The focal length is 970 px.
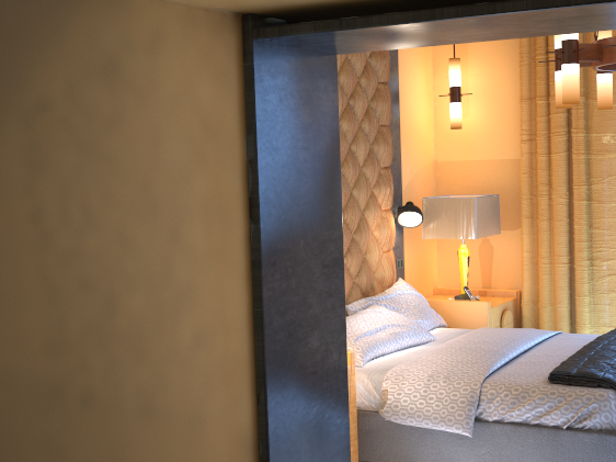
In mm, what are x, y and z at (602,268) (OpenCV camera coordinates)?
(2124, 270, 6862)

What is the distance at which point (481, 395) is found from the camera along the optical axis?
4.96 m

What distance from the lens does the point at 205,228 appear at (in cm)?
322

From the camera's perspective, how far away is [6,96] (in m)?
2.53

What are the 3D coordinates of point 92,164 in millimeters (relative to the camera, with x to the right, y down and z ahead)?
(-597, -186, 2786)

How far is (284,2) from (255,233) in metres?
0.79

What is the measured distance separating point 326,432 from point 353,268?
103 inches

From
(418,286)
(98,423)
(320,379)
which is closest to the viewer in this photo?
(98,423)

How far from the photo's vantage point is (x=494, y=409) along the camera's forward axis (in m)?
4.91

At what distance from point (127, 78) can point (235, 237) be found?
704 millimetres

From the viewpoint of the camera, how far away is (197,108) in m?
3.18

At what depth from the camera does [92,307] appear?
2787 mm

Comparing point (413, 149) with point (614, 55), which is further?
point (413, 149)

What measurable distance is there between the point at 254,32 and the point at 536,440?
2.61 meters

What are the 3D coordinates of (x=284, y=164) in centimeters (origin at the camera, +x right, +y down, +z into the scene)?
(-8, -24, 354)

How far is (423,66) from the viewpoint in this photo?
748cm

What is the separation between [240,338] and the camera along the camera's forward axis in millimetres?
3382

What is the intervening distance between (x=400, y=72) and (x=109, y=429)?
479cm

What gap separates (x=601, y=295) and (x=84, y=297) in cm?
495

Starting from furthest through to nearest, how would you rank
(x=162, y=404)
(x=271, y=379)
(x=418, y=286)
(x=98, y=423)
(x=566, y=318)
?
(x=418, y=286) → (x=566, y=318) → (x=271, y=379) → (x=162, y=404) → (x=98, y=423)

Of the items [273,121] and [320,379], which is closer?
[273,121]

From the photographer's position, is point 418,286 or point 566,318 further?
point 418,286

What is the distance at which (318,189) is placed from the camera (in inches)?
147
